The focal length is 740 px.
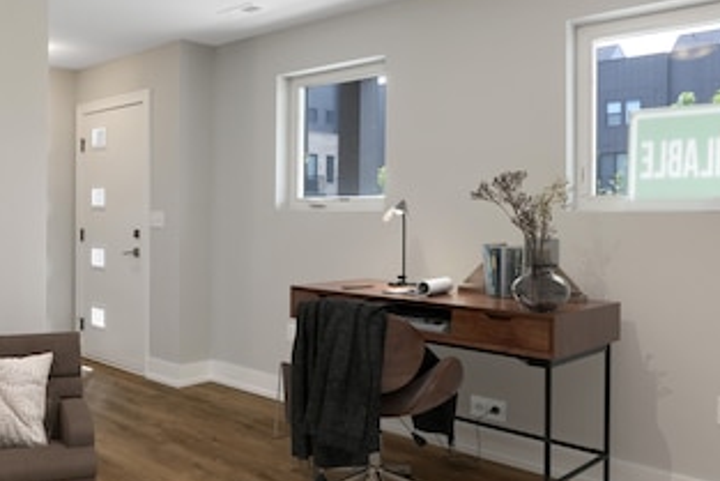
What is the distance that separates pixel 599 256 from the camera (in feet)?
11.7

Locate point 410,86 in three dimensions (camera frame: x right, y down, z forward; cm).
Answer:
(27, -87, 419)

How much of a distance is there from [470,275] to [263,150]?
6.07 feet

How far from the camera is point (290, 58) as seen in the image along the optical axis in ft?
15.9

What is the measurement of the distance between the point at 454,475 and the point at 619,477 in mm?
738

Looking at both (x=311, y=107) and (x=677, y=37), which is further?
(x=311, y=107)

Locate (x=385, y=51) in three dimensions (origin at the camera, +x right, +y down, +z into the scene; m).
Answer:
(0.14, -1.11, 4.33)

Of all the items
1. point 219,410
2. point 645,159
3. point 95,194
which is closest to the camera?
point 645,159

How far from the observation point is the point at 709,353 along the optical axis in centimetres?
329

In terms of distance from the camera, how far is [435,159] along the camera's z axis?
4.10 m

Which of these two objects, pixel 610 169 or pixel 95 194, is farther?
pixel 95 194

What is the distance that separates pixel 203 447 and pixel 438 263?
1.60 m

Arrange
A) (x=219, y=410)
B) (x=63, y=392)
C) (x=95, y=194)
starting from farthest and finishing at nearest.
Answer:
(x=95, y=194), (x=219, y=410), (x=63, y=392)

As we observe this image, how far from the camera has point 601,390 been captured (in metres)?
3.54

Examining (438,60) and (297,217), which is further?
(297,217)

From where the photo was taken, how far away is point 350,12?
14.7 ft

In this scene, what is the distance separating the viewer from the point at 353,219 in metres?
4.55

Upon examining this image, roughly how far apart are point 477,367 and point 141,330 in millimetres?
2707

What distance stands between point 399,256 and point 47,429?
85.3 inches

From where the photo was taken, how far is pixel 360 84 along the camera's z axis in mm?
4642

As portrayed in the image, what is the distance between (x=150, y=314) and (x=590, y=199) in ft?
10.7

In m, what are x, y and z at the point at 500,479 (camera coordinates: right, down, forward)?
(0.65, 1.13, 3.65)

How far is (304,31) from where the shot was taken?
15.6ft
